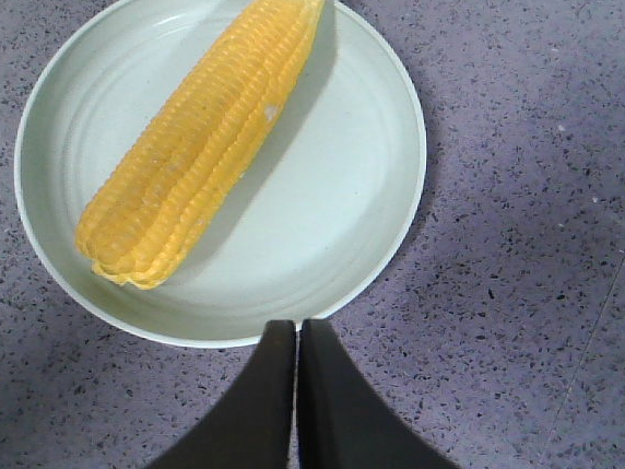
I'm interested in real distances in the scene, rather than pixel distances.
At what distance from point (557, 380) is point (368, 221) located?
11.4 cm

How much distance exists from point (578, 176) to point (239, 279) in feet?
0.601

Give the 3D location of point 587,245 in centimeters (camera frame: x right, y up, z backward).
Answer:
(13.7, -0.5, -27.6)

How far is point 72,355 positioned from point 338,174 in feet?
0.511

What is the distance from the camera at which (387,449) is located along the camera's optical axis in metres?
0.071

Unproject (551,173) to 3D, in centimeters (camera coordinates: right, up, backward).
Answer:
(12.5, 3.2, -28.6)

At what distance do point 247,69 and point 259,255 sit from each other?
0.088 meters

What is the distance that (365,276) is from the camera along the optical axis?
0.802ft

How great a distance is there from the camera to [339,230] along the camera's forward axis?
10.53 inches

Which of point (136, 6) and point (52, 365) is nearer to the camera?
point (52, 365)

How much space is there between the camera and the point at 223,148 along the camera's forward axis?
235mm

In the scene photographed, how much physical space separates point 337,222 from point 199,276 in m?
0.072

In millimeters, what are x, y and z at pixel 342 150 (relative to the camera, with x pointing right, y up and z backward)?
(16, 44, -280)

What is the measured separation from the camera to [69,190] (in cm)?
26.5

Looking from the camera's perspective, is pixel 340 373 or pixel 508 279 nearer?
pixel 340 373

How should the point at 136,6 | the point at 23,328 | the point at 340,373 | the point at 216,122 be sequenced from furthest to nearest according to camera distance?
the point at 136,6, the point at 23,328, the point at 216,122, the point at 340,373

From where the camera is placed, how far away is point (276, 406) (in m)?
0.082

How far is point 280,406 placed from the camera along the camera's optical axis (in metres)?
0.082

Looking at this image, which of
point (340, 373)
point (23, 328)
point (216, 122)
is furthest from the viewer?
point (23, 328)

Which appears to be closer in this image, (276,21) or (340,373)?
(340,373)

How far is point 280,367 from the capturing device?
0.306ft

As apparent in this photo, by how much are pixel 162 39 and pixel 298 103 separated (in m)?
0.082

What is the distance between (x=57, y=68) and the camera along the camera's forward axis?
0.879 ft
